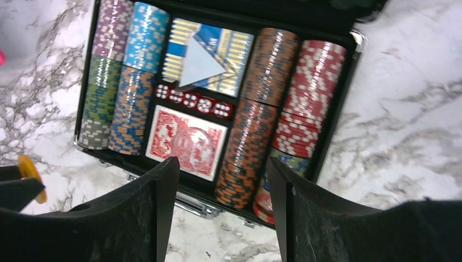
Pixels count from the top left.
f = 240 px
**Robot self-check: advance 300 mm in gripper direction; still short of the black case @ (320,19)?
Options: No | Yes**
No

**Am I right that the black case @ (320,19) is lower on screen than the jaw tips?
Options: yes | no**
no

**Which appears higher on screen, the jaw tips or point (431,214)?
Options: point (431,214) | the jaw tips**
the jaw tips

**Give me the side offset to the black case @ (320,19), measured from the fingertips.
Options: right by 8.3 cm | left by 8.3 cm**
right by 8.3 cm

